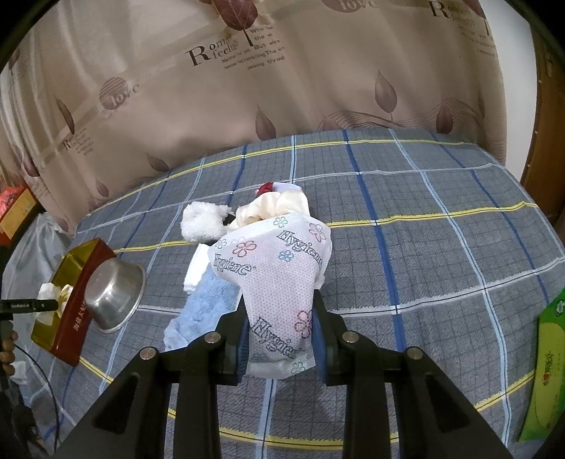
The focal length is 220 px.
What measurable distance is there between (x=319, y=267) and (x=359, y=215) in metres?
0.162

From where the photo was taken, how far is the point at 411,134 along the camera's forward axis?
0.376 meters

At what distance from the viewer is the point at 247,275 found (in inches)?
4.36

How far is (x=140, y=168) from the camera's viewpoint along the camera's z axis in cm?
48.1

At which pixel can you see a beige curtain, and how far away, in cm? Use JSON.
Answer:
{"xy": [247, 105], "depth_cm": 39.2}

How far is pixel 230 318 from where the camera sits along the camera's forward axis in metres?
0.088

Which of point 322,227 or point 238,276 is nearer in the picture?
point 238,276

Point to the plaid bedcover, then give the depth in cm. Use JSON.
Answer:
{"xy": [424, 219], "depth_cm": 22.2}

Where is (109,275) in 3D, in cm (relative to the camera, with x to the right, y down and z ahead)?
(-23.7, 6.0, 22.5)

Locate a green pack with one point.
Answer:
(548, 361)

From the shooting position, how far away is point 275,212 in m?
0.214

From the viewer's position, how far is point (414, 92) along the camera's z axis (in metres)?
0.333

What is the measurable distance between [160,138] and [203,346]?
19.80 inches

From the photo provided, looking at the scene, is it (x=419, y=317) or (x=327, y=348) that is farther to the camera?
(x=419, y=317)

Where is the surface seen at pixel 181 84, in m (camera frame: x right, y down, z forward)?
(-0.209, -0.304, 0.346)

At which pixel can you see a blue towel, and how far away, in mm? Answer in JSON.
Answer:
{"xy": [204, 304], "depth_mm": 175}

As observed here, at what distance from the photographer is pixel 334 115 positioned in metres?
0.402

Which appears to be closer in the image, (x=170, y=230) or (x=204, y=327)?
(x=204, y=327)

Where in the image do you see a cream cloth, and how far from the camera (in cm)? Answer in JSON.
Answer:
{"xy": [275, 208], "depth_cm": 21.6}

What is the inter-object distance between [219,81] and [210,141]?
5.58 inches

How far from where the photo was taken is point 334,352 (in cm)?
6.6

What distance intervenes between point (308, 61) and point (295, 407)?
1.616 feet
